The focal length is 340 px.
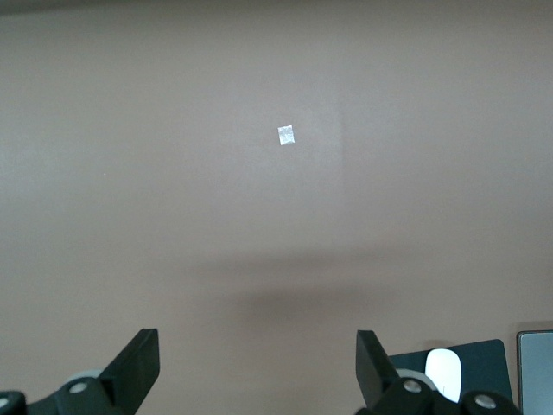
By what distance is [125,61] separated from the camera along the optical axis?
56.2 cm

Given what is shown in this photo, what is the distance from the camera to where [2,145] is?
23.37 inches

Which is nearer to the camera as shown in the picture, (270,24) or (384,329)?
(270,24)

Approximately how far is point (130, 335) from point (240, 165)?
1.231 feet

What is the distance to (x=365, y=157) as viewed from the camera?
0.55 metres

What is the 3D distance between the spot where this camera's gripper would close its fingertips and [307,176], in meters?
0.42

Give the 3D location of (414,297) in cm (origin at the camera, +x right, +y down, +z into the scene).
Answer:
(23.2, 14.9, 57.3)

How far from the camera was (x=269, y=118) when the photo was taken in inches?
21.95

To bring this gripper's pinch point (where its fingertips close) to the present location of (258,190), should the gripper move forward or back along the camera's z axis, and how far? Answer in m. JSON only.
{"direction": "forward", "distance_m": 0.408}

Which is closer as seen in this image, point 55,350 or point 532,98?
point 532,98

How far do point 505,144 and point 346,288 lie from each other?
1.143ft

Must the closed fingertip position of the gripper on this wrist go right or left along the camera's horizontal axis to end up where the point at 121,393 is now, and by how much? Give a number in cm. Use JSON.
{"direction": "left", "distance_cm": 4.5}

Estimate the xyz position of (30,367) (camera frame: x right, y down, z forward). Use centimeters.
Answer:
(-47.6, 29.9, 63.7)

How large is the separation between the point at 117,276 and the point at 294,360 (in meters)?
0.35

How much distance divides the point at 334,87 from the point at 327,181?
0.15 metres

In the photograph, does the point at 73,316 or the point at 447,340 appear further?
the point at 73,316

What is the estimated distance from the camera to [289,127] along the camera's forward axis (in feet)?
1.83

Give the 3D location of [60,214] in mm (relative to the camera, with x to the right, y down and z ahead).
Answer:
(-395, 7, 602)

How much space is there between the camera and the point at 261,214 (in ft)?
1.89

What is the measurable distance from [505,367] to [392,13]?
61.5 cm

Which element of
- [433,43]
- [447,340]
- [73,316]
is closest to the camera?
[433,43]

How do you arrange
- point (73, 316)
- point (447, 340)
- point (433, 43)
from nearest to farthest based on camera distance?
point (433, 43) → point (447, 340) → point (73, 316)

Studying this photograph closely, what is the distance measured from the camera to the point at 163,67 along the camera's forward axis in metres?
0.56

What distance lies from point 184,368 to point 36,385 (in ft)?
0.97

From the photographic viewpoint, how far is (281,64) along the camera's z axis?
545 mm

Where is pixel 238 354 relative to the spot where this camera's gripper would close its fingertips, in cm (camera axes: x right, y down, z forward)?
(-6.3, 19.7, 44.2)

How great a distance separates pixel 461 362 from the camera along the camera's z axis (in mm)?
570
